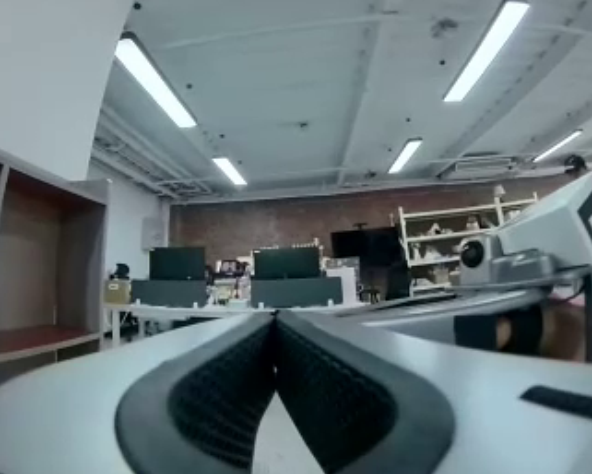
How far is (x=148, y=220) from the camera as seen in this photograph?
4.61 m

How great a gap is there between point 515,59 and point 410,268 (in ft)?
11.62

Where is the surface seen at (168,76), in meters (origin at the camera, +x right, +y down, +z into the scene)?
(-1.267, -1.570, 2.291)

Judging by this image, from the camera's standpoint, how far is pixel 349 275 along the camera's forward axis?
8.466 ft

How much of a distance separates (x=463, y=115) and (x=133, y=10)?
13.417 feet

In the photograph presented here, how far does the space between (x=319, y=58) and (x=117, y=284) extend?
3053 mm

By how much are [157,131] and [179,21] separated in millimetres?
1942

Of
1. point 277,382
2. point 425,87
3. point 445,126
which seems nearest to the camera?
point 277,382

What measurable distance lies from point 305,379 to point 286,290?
2.50 metres

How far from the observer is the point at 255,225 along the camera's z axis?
16.242ft

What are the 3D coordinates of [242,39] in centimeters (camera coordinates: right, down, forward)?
(-43.8, -165.2, 193.8)

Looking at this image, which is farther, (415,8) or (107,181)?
(415,8)

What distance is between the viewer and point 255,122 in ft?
10.93

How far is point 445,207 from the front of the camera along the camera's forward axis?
4973mm

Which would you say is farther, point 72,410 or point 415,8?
point 415,8

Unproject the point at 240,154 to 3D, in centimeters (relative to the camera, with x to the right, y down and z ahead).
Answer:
(-87.6, -130.6, 419.1)

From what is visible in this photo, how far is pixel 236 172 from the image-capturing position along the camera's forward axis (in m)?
4.43

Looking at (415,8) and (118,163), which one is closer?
(415,8)

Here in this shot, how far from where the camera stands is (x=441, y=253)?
486.4 cm

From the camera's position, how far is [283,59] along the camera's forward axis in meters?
2.24

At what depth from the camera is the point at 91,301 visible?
0.51 metres

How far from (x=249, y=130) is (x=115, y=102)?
1747 millimetres

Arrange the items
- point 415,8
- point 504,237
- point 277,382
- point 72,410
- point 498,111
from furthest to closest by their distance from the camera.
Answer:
point 498,111
point 415,8
point 504,237
point 277,382
point 72,410
